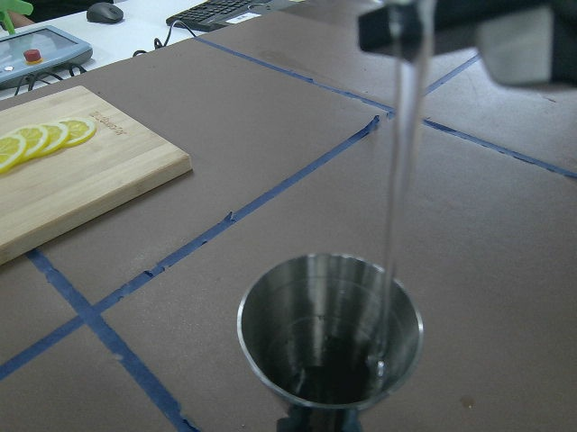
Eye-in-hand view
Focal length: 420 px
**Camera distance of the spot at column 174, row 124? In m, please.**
0.487 m

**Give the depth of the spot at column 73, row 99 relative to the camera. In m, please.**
0.500 m

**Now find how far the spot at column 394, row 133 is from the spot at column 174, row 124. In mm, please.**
252 mm

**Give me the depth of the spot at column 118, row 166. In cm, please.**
39.4 cm

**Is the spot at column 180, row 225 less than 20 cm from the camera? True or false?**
false

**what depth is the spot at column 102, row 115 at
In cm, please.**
46.8 cm

